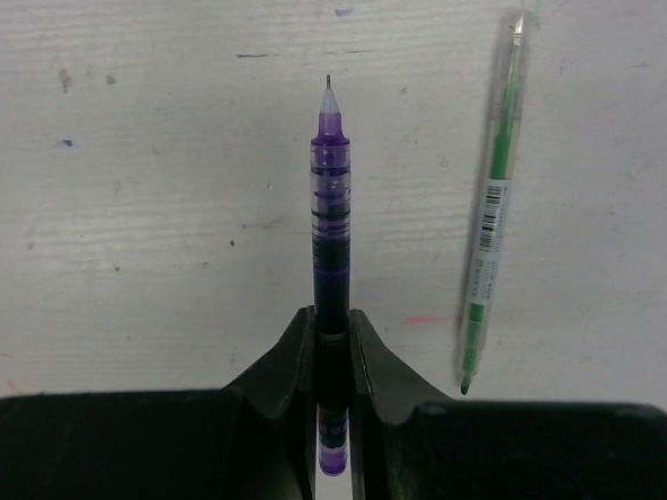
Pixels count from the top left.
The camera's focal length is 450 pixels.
Question: Which has the lower depth value, point (588,92) or point (527,322)?
Answer: point (588,92)

Question: Judging from the image, how far is point (299,144) from point (9,38)?
Answer: approximately 9.9 cm

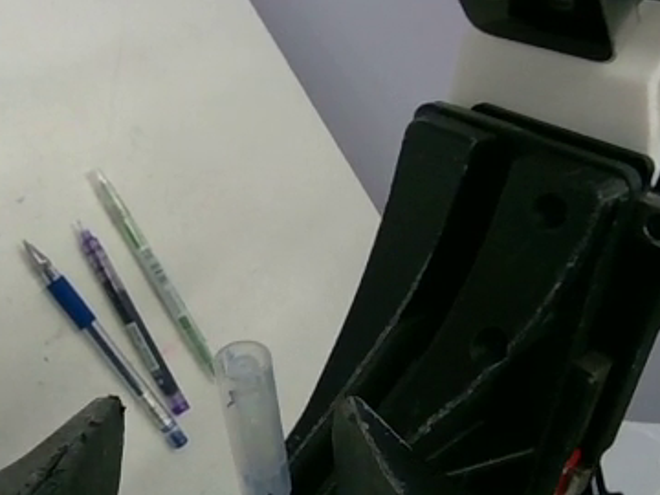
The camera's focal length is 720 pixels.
Question: Which has the lower depth value, point (373,422) or point (479,360)?
Answer: point (373,422)

Question: Judging from the image, how far is point (373,422) from point (479,360)?
Answer: approximately 4.9 cm

